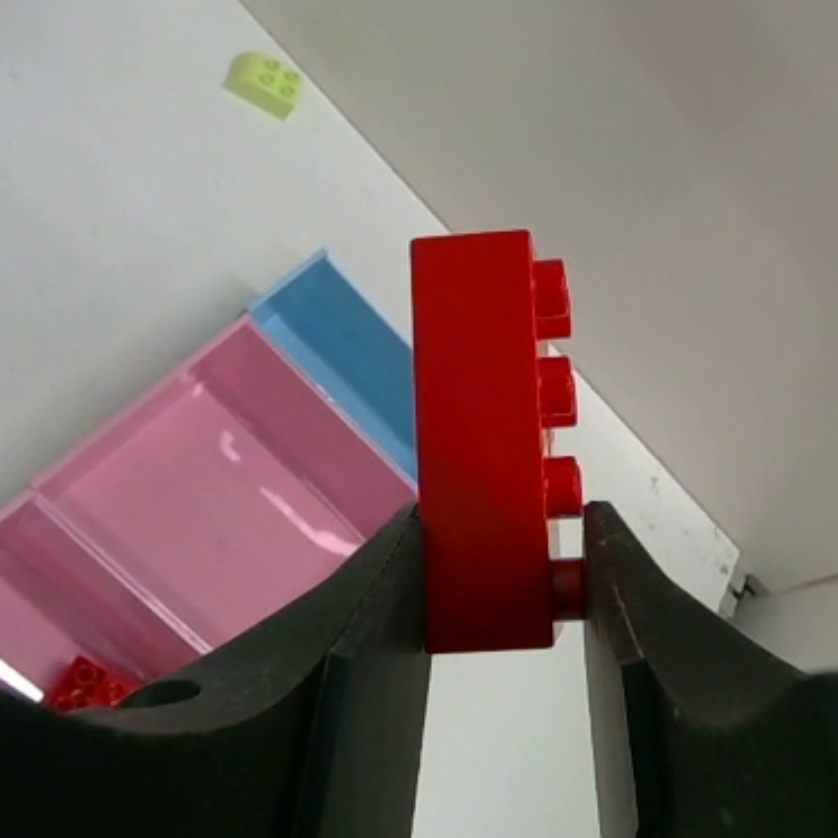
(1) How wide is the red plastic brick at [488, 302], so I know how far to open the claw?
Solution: 2.0 centimeters
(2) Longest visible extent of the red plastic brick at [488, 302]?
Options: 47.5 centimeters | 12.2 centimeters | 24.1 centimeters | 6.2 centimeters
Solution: 6.2 centimeters
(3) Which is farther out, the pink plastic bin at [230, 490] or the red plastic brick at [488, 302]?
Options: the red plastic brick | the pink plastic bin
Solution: the pink plastic bin
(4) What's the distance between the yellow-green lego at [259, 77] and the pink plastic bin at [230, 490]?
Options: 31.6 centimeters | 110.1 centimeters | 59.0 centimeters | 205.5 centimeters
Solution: 31.6 centimeters
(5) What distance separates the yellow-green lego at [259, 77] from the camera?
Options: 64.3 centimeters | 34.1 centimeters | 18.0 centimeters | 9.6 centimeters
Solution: 64.3 centimeters
